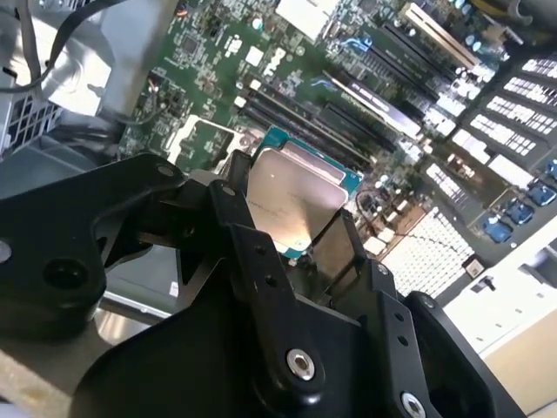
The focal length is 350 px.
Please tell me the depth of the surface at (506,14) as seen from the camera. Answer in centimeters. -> 27.7 cm, roughly.
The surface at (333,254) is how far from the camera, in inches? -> It's about 5.5 in away.
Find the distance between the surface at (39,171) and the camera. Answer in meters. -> Depth: 0.328 m.
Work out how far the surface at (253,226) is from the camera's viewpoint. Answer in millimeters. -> About 98 mm.
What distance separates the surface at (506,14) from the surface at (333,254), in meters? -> approx 0.277 m
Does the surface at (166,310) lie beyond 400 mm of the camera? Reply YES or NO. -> NO
